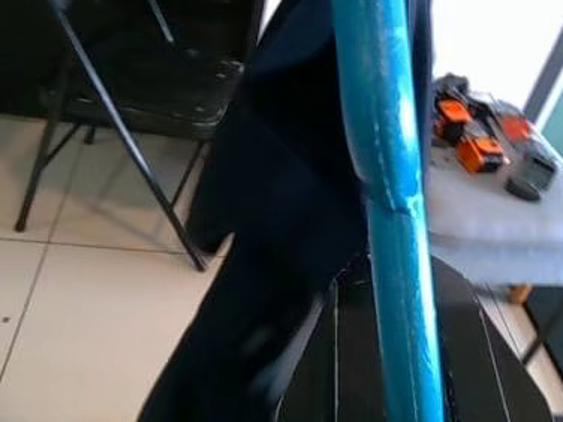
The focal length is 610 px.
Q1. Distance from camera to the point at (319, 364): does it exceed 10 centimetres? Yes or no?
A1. No.

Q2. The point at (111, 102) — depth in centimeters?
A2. 117.5 centimetres.

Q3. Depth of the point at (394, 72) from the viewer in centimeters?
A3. 5.9 centimetres.

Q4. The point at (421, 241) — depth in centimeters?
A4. 6.2 centimetres.

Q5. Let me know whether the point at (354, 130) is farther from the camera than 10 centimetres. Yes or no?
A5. No.

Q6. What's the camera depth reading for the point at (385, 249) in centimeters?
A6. 6.2 centimetres.

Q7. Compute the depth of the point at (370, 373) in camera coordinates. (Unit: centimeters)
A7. 7.2 centimetres.

